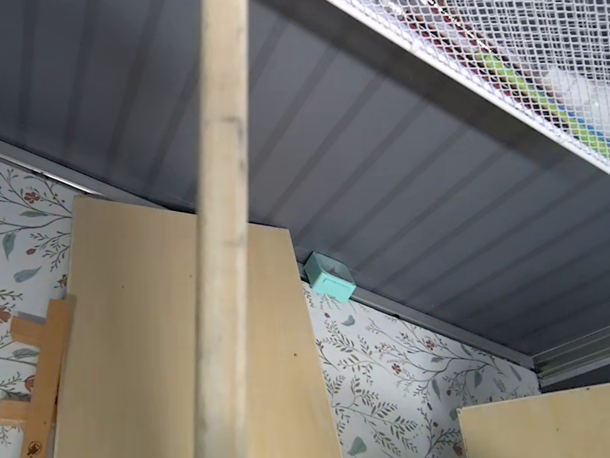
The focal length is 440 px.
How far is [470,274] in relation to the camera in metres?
0.716

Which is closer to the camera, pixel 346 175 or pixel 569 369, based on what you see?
pixel 346 175

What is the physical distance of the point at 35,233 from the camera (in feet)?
1.507

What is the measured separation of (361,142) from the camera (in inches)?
21.25

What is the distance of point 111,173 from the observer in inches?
21.86

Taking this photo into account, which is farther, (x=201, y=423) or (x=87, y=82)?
(x=87, y=82)

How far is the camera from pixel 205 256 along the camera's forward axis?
0.243ft

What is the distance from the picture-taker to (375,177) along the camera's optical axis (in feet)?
1.891

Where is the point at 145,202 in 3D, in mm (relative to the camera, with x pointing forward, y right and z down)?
(579, -218, -33)

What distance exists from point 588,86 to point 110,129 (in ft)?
1.492

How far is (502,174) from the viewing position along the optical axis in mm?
581

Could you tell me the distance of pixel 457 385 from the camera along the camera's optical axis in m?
0.712

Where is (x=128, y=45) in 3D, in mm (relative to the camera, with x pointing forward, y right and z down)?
(443, -180, -173)

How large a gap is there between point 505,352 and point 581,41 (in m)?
0.564

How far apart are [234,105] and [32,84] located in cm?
50.2

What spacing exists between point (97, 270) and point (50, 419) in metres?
0.153

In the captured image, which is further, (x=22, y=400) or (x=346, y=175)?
(x=346, y=175)
